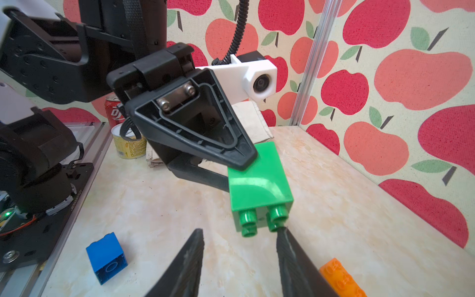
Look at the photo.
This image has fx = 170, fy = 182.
If I slice the image with a vertical cut through the gripper, which piece, left or right, would contain the blue lego brick seen at <104, 251>?
=> left
Which side of the green square studded brick seen at <259, 189> needs a block so the blue lego brick seen at <104, 251> can't slide sideways into it, left or right, from the camera's view?
=> left
Should the photographer's focus distance for the blue lego brick seen at <104, 251> be set farther or nearer compared with that for the green square studded brick seen at <259, 189>?
=> farther
Which of the green square studded brick seen at <259, 189> or the blue lego brick seen at <104, 251> would a wiper moving upward from the image's bottom border reach sooner?
=> the blue lego brick
